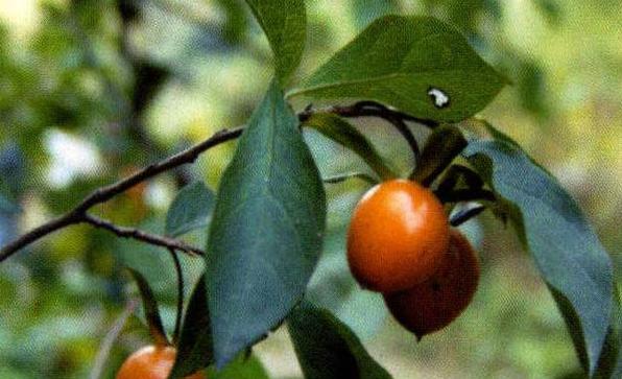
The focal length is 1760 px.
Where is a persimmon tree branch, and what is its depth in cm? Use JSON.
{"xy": [141, 235], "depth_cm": 49.3}
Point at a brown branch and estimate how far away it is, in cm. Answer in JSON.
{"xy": [371, 113], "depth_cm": 44.9}
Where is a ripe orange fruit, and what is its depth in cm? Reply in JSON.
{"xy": [397, 236], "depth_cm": 42.7}
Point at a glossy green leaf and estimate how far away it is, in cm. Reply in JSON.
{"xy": [262, 230], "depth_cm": 41.2}
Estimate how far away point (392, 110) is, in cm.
44.9
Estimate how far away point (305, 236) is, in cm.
41.4
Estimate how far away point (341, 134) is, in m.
0.452
